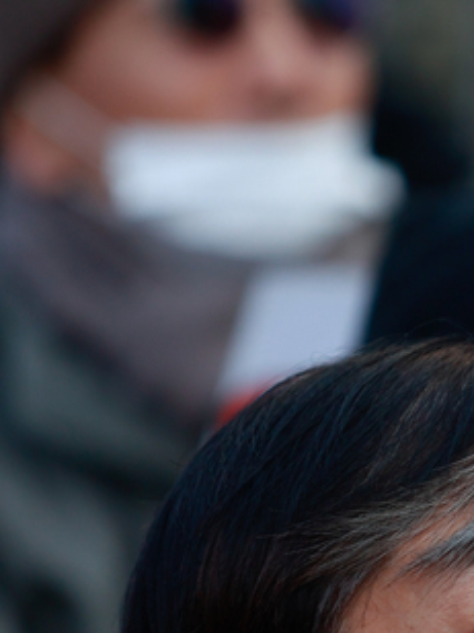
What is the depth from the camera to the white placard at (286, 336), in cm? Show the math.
Edge pixels: (224, 403), (368, 270)
Actual size across the line of sight ≈ 30.6 cm
Size in the image = √((368 − 224)² + (403 − 270)²) = 196 px
Focal length ≈ 3840 px
Distance from the camera = focal length × actual size ÷ size in the image = 3840 × 30.6 ÷ 196 = 599.5 cm
